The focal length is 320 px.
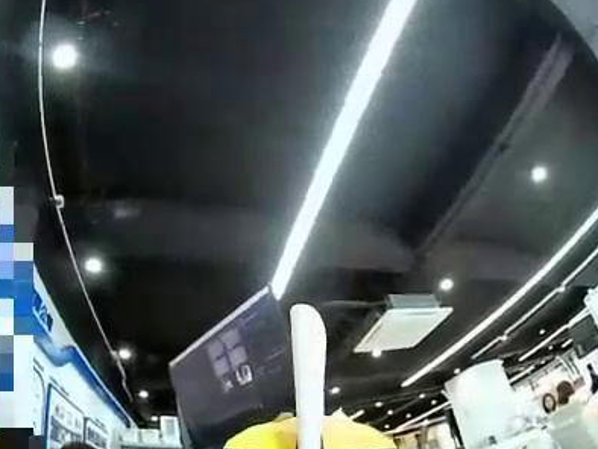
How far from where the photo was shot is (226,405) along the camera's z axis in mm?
851

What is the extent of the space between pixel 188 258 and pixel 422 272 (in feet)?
7.648

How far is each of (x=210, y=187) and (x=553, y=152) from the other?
3108mm

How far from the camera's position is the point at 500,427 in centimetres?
319.7

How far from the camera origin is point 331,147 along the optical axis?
175.7 centimetres

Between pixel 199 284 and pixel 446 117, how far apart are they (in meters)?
2.569

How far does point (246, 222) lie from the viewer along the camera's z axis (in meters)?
2.528

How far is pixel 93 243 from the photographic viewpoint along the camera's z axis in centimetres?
238.3

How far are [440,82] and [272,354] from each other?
82.59 inches

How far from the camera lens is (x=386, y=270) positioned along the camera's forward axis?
3108mm

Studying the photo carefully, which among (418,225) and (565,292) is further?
(565,292)

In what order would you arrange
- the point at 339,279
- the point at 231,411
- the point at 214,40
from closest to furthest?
1. the point at 231,411
2. the point at 214,40
3. the point at 339,279

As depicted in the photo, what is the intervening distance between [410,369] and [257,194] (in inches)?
150.74

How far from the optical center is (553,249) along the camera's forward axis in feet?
10.453

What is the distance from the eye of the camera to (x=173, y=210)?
7.730 ft

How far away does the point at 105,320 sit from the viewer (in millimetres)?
2993

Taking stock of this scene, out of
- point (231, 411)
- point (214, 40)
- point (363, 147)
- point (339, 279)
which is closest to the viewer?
point (231, 411)

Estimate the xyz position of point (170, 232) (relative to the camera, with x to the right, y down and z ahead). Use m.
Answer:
(-1.049, 0.044, 2.482)

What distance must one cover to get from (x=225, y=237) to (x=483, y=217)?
7.955 feet

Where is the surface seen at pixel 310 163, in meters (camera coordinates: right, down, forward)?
(0.079, -0.445, 2.279)

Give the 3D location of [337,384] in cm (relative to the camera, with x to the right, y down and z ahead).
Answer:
(59.3, 244.6, 445.2)

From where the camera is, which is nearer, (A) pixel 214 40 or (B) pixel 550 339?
(A) pixel 214 40

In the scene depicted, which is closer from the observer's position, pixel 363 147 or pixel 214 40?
pixel 214 40
